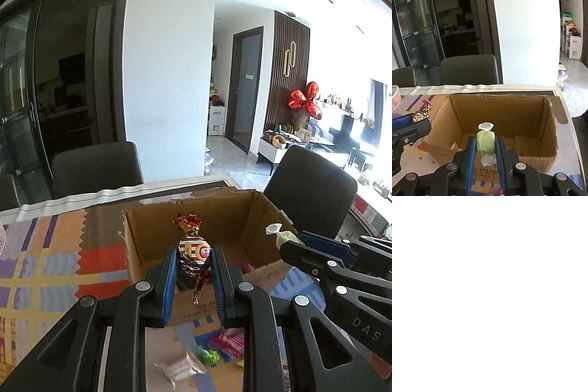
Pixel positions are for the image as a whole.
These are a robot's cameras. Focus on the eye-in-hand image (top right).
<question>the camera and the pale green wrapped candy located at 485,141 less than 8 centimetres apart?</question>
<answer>no</answer>
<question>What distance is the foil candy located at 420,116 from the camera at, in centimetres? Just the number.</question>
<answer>14.7</answer>
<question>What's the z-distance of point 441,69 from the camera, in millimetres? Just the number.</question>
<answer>808</answer>
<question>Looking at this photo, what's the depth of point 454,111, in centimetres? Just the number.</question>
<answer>35.0</answer>
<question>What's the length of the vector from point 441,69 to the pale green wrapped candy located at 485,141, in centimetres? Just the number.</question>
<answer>78.6</answer>
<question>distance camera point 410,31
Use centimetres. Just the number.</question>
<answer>147.0</answer>
